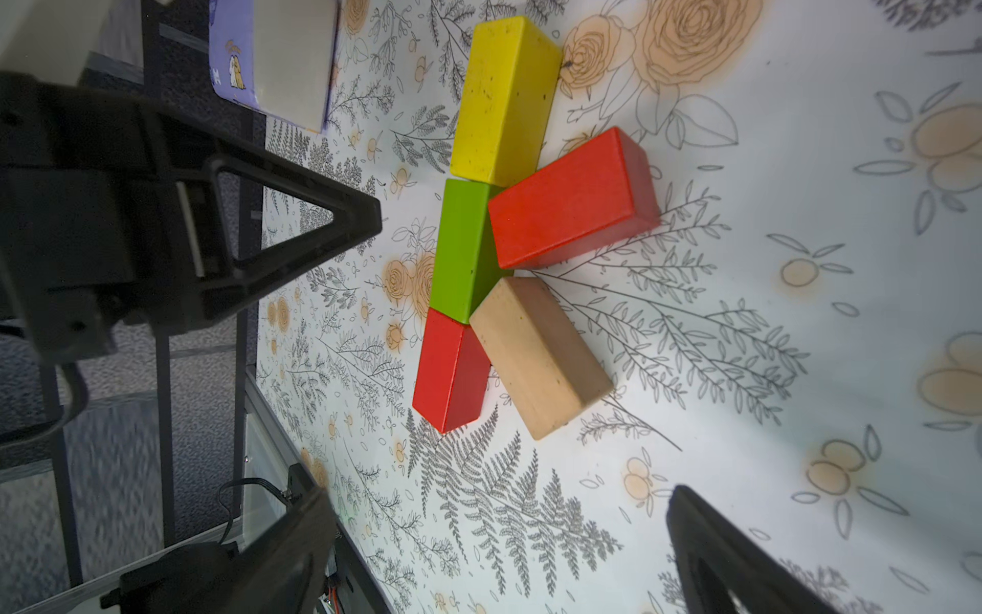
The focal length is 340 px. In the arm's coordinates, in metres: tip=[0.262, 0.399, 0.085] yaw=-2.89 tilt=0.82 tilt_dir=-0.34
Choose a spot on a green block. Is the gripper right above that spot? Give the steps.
Green block: at (468, 273)
Where the gripper would land: (610, 428)
Gap right in the image ≈ -0.056 m
Gap up in the image ≈ 0.062 m
Image right, in the arm's axes = (cos(yaw), sin(yaw)) = (cos(-2.89), sin(-2.89)) = (-0.969, -0.249)
Image up, in the arm's axes = (-sin(yaw), cos(yaw)) = (0.249, -0.969)
Move = gap right · image right + gap up · image up = -0.056 · (-0.969, -0.249) + 0.062 · (0.249, -0.969) = (0.070, -0.046) m
Goal = tip + move = (0.262, 0.399) + (0.070, -0.046) = (0.332, 0.353) m
Distance to move = √(0.070² + (-0.046)²) = 0.084 m
Lined up (within 0.02 m)? 0.084 ≥ 0.02, so no
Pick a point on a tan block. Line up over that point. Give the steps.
Tan block: at (554, 378)
Where the gripper would land: (610, 428)
Gap right in the image ≈ -0.009 m
Gap up in the image ≈ 0.024 m
Image right, in the arm's axes = (cos(yaw), sin(yaw)) = (cos(-2.89), sin(-2.89)) = (-0.969, -0.249)
Image up, in the arm's axes = (-sin(yaw), cos(yaw)) = (0.249, -0.969)
Move = gap right · image right + gap up · image up = -0.009 · (-0.969, -0.249) + 0.024 · (0.249, -0.969) = (0.015, -0.021) m
Goal = tip + move = (0.262, 0.399) + (0.015, -0.021) = (0.277, 0.378) m
Distance to move = √(0.015² + (-0.021)²) = 0.026 m
Lined up to begin with (within 0.02 m)? 0.026 ≥ 0.02, so no
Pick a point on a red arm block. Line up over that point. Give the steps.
Red arm block: at (455, 365)
Where the gripper would land: (610, 428)
Gap right in the image ≈ -0.066 m
Gap up in the image ≈ 0.020 m
Image right, in the arm's axes = (cos(yaw), sin(yaw)) = (cos(-2.89), sin(-2.89)) = (-0.969, -0.249)
Image up, in the arm's axes = (-sin(yaw), cos(yaw)) = (0.249, -0.969)
Move = gap right · image right + gap up · image up = -0.066 · (-0.969, -0.249) + 0.020 · (0.249, -0.969) = (0.069, -0.003) m
Goal = tip + move = (0.262, 0.399) + (0.069, -0.003) = (0.331, 0.396) m
Distance to move = √(0.069² + (-0.003)²) = 0.069 m
Lined up to begin with (within 0.02 m)? 0.069 ≥ 0.02, so no
